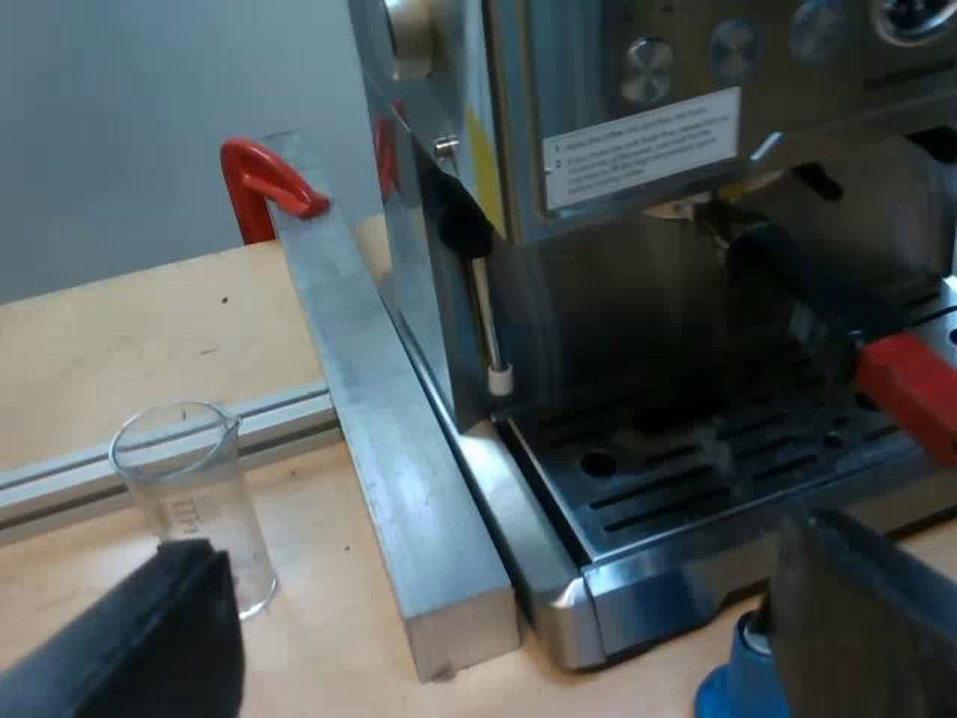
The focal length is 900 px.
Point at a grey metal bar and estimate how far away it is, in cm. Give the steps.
Location: (397, 449)
Edges: (351, 448), (437, 420)
Size in pixels = sqrt((437 - 351)**2 + (448 - 420)**2) = 90 px
Real size ~ 5.0 cm
Distance from the camera = focal length * real size / size in pixels = 900 * 5.0 / 90 = 50.0 cm
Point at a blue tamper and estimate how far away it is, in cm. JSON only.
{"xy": [736, 685], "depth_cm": 37.3}
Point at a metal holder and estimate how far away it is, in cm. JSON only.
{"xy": [715, 219], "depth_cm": 34.9}
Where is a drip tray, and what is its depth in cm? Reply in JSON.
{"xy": [703, 479], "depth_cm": 44.3}
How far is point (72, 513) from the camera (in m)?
0.541
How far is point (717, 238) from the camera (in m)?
0.351
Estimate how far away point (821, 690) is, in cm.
10.0
